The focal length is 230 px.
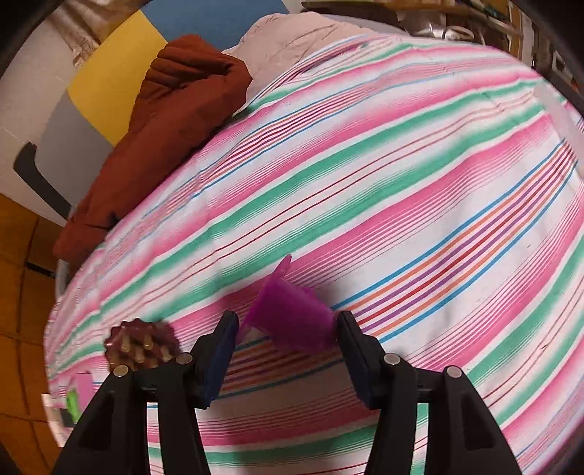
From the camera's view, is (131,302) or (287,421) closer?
(287,421)

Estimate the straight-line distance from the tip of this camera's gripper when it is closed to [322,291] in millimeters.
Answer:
27

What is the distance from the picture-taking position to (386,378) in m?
0.07

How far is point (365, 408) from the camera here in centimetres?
10.2

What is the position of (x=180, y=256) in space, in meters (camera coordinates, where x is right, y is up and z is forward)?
(-0.099, -0.001, 0.192)

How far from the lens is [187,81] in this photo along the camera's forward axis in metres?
0.23

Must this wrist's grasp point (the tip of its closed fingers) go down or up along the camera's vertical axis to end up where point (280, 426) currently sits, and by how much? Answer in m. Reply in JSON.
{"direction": "down", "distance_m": 0.075}

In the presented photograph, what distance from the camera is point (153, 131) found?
20.2 cm

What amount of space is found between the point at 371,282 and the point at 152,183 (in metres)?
0.27

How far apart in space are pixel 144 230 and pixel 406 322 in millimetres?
276

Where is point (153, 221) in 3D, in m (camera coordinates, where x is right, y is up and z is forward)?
(-0.154, 0.039, 0.225)

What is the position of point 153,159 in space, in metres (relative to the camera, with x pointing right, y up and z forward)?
(-0.158, 0.114, 0.214)

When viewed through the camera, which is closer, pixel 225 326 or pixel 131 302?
pixel 225 326

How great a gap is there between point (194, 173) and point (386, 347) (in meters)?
0.24

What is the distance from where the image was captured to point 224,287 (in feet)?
0.54

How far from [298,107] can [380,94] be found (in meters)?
0.09

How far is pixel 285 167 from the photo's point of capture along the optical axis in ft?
0.58

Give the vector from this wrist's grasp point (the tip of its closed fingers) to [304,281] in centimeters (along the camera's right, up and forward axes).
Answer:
(1.0, 2.0, 1.6)

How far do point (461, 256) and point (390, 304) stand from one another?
56 mm

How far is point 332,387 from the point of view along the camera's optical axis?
11.5cm

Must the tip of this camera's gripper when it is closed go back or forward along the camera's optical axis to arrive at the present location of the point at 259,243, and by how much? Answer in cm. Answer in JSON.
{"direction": "forward", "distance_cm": 3.7}

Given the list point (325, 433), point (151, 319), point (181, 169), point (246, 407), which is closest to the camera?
point (325, 433)

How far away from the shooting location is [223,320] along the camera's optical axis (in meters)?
0.10

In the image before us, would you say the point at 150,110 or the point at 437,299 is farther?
the point at 150,110

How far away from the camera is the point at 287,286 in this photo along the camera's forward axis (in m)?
0.11

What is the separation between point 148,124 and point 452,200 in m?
0.33

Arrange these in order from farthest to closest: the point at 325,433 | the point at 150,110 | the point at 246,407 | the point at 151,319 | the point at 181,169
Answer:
the point at 150,110 > the point at 181,169 > the point at 151,319 > the point at 246,407 > the point at 325,433
